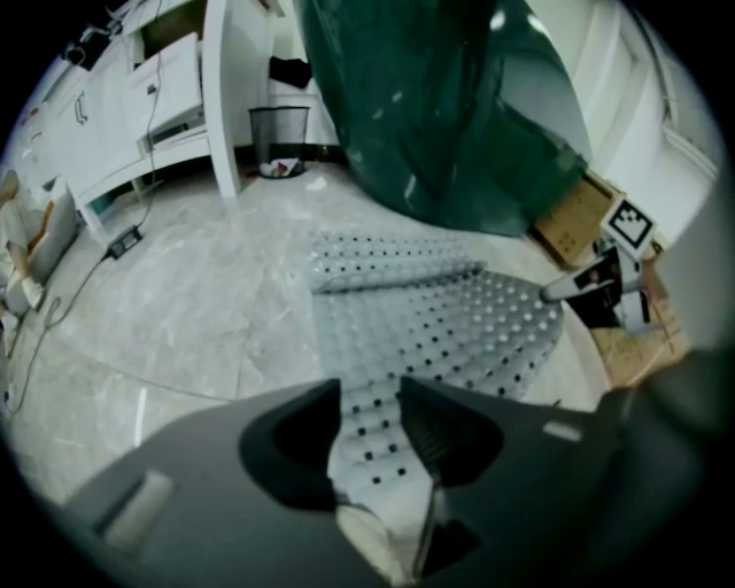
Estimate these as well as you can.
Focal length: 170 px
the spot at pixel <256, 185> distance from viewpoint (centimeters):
49.8
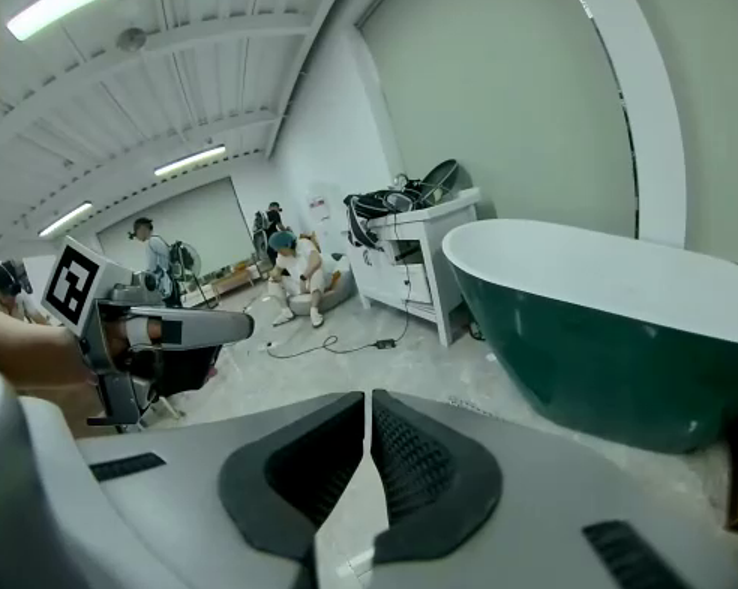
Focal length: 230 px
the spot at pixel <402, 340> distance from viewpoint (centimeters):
148.4
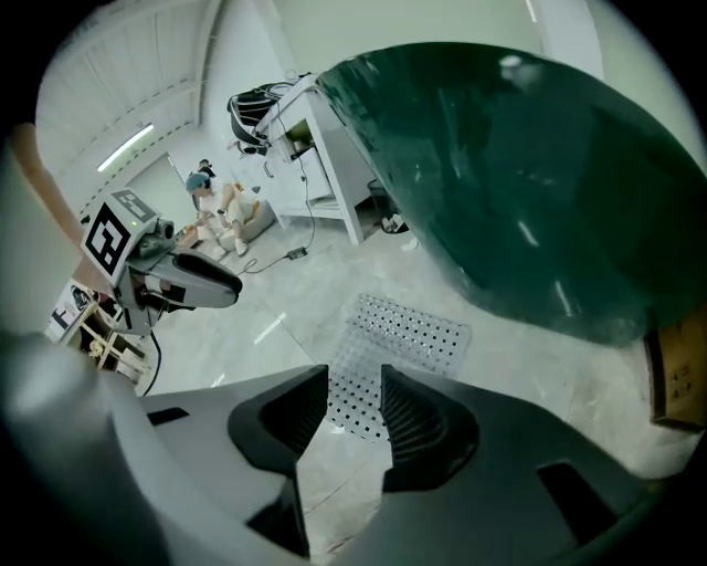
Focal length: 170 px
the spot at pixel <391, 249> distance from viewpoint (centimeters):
78.8
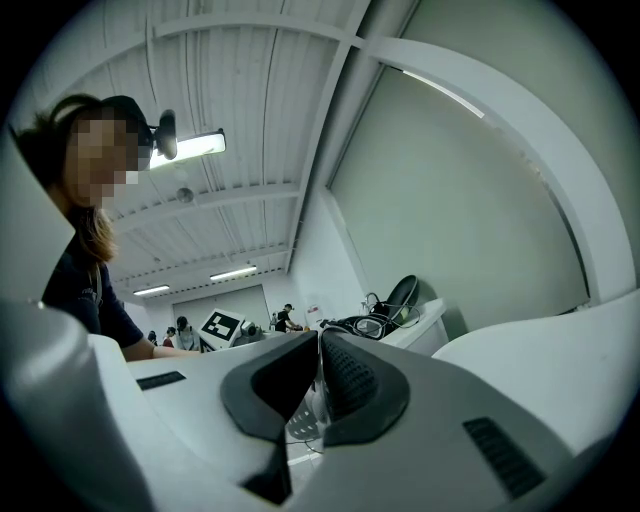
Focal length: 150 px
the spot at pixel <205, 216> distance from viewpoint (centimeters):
211.0
